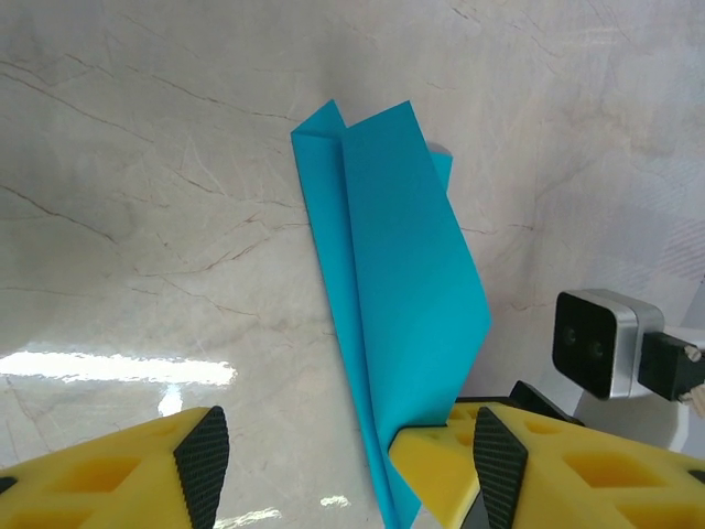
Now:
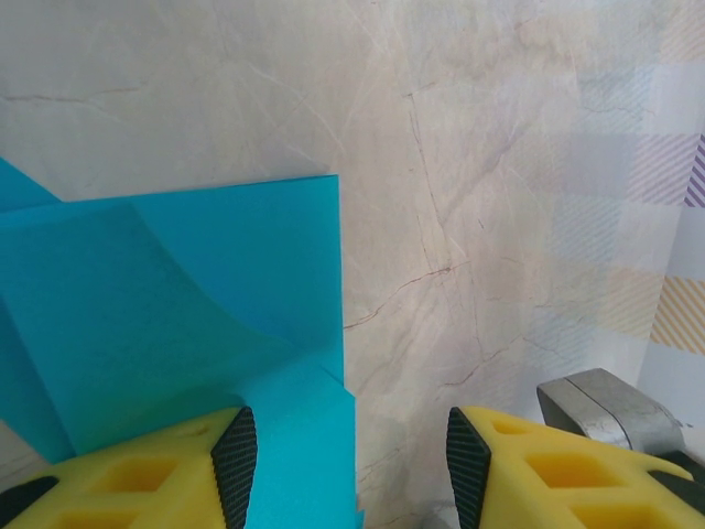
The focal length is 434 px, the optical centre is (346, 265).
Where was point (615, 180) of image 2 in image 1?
[646, 225]
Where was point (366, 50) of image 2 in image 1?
[528, 95]
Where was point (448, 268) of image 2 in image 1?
[532, 228]
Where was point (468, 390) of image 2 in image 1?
[521, 318]
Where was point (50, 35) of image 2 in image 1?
[443, 65]
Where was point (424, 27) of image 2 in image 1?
[555, 90]
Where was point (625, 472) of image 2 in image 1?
on the gripper
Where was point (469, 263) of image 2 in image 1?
[543, 232]
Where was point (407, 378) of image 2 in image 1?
[496, 283]
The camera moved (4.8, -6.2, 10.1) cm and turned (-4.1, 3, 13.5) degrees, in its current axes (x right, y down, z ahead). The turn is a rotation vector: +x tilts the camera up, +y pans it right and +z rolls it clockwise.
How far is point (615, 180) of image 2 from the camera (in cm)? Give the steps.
In image 1: (646, 225)
Lens distortion: small
Without the rotation = (646, 225) rotated by (4.1, -3, -13.5) degrees = (597, 130)
Disparity in y = 130 - 180 = -50 px
Pixels from centre = 130 - 265 = -135 px
Depth = (focal length · move down - pixels from centre · move ahead) / disparity = (434 · (-6.2) - (-135) · 10.1) / (-50) = (-2690.8 - (-1363.5)) / (-50) = -1327.3 / (-50) = 26.5 cm
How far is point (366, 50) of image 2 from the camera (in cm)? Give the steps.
In image 1: (528, 95)
Lens distortion: small
Without the rotation = (528, 95) rotated by (4.1, -3, -13.5) degrees = (459, 25)
Disparity in x = 459 - 366 = 93 px
Pixels from centre = 459 - 346 = 113 px
Depth = (focal length · move right - pixels from centre · move ahead) / disparity = (434 · 4.8 - 113 · 10.1) / 93 = (2083.2 - 1141.3) / 93 = 941.9 / 93 = 10.1 cm
